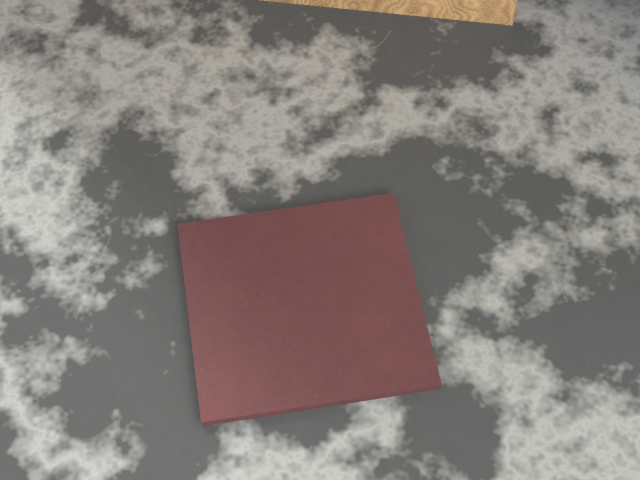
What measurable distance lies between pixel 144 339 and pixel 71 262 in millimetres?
40

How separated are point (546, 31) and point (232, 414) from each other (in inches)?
7.78

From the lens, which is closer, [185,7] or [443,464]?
[443,464]

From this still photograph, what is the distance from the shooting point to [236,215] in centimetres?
40.2

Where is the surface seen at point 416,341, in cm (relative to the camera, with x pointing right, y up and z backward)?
(3.1, -3.2, -37.3)

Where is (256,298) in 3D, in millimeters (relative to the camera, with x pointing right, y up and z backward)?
(-21, -19, -383)

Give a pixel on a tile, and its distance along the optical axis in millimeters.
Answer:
[303, 309], 380 millimeters

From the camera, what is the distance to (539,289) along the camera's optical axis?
387 millimetres

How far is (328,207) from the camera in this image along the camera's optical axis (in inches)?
15.86

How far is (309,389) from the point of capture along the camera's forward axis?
36.4 cm

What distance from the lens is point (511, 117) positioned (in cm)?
42.8

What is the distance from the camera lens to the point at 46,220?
405 mm

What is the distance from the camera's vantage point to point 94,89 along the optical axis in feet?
1.438

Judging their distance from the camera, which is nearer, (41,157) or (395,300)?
(395,300)

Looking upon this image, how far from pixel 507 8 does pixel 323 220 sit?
11.7cm

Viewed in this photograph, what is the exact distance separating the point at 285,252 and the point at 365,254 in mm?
27

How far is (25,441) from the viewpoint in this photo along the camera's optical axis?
35.9 cm

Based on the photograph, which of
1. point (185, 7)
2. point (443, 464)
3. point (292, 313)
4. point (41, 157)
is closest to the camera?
point (443, 464)
